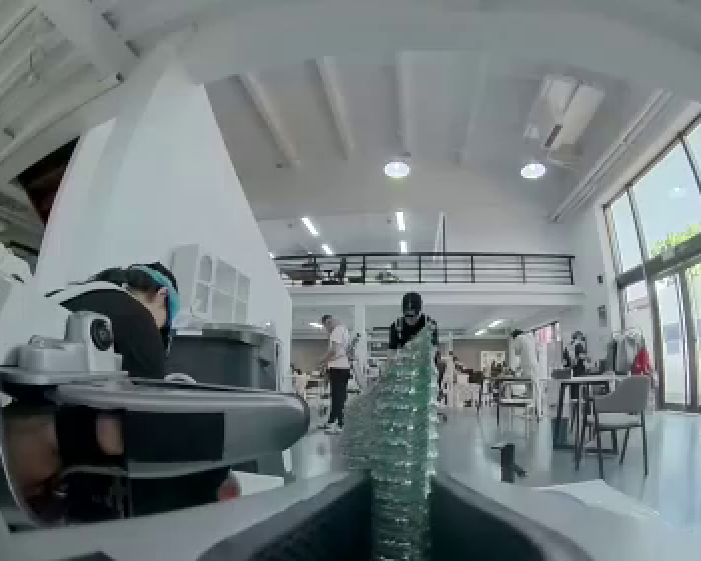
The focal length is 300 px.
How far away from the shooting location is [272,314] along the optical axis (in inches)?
166.79

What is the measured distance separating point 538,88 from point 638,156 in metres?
2.087

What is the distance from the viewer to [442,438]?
3.117m

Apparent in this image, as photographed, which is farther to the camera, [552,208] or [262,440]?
[552,208]

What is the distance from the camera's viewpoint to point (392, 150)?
6.762 m

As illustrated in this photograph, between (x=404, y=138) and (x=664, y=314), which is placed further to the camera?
(x=404, y=138)

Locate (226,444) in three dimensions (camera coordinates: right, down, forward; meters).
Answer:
(-0.050, 0.062, 0.105)

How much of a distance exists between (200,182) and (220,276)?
3.091ft

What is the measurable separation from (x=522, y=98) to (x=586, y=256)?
3534mm

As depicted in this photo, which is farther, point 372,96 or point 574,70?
point 372,96

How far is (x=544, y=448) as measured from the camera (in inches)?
90.76

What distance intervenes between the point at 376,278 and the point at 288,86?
4273 millimetres

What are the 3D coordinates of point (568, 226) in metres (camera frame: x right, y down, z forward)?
(5.171, -1.475, 6.125)

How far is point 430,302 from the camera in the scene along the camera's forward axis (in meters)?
6.244

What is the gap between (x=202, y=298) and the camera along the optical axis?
8.216 feet

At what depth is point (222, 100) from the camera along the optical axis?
17.063 feet

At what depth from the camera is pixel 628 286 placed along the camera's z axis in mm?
4246
